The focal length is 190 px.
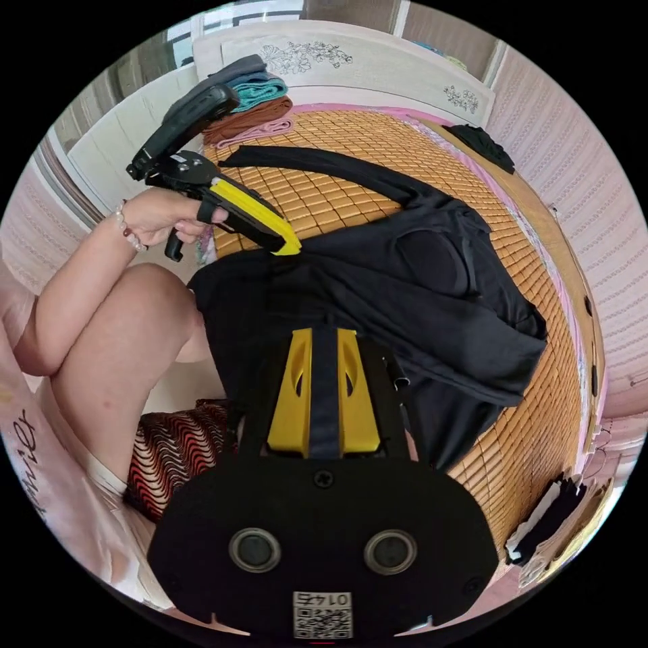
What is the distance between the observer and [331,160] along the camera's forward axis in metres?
0.263

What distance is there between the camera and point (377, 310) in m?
0.187

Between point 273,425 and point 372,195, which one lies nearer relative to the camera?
point 273,425

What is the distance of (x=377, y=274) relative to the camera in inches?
7.53

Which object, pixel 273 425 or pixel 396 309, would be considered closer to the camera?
pixel 273 425

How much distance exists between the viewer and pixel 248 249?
20.6 cm

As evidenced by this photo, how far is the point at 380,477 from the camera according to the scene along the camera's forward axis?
43 mm

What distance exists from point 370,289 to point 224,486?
0.190 meters

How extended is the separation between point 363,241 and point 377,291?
0.067m

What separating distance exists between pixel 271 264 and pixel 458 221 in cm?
32.4

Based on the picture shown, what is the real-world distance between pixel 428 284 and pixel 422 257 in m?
0.038

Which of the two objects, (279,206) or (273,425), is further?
(279,206)

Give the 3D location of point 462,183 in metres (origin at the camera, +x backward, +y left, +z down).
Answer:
(-0.338, -0.371, -0.395)

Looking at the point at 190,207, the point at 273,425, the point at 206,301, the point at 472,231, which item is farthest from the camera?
the point at 472,231

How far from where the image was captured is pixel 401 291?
19.2cm

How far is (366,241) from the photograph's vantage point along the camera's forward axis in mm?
206

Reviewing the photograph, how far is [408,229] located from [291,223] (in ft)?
0.507

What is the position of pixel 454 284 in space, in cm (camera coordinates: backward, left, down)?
(-20.6, -16.6, -5.8)

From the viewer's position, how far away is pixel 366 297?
18.8 centimetres

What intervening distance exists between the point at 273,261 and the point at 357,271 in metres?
0.089

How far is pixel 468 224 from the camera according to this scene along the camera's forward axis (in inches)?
10.48

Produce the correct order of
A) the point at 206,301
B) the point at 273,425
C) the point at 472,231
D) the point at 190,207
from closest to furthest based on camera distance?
the point at 273,425, the point at 190,207, the point at 206,301, the point at 472,231

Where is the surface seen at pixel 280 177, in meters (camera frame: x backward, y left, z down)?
(-0.255, 0.077, -0.259)
